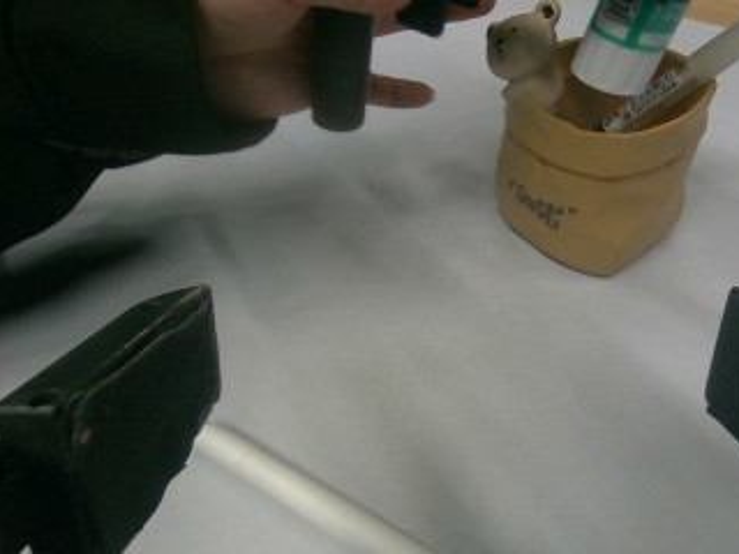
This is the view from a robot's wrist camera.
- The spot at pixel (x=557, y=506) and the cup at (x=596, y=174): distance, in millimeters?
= 118
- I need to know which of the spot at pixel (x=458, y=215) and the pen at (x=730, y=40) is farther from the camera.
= spot at pixel (x=458, y=215)
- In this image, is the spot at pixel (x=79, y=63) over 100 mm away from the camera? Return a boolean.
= true
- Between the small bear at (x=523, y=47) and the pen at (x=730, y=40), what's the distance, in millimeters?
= 69
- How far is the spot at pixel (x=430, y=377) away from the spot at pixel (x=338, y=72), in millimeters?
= 130
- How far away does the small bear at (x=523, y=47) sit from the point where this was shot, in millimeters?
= 181
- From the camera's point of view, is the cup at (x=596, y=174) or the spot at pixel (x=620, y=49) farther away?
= cup at (x=596, y=174)
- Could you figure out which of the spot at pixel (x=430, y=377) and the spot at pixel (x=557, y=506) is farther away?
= spot at pixel (x=430, y=377)
